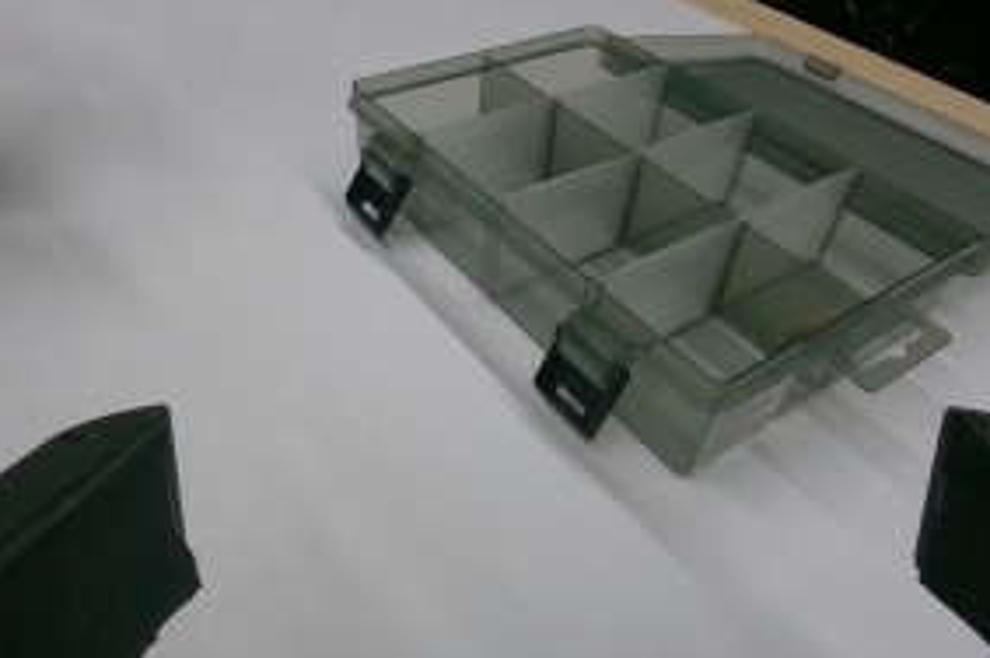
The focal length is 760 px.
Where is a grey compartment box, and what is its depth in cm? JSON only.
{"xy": [715, 215], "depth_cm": 25.2}
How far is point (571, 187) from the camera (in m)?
0.258
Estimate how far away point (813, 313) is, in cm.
23.5
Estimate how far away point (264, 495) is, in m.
0.209
